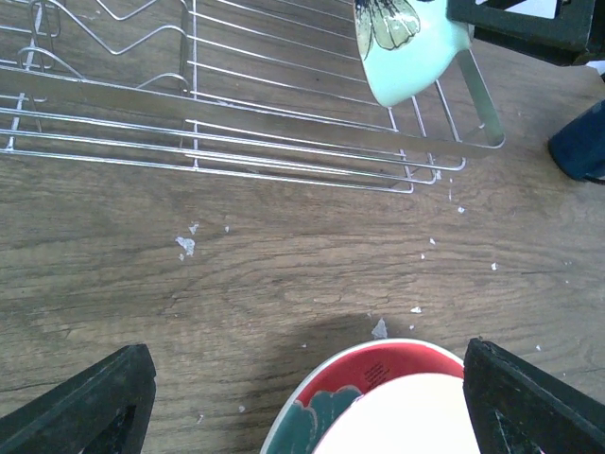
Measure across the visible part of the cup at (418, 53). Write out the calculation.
True span ≈ 6.6 cm
Edges: (359, 53), (456, 53)
Span in the image = 456 − 359 = 97 px
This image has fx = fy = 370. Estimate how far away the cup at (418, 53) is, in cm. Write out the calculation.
Distance from the camera = focal length × true span ÷ span in the image = 370 × 6.6 ÷ 97 = 25.2 cm
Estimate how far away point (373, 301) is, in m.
0.305
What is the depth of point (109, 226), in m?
0.250
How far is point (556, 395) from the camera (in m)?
0.063
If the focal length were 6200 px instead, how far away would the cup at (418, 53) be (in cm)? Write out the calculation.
Distance from the camera = focal length × true span ÷ span in the image = 6200 × 6.6 ÷ 97 = 421.9 cm
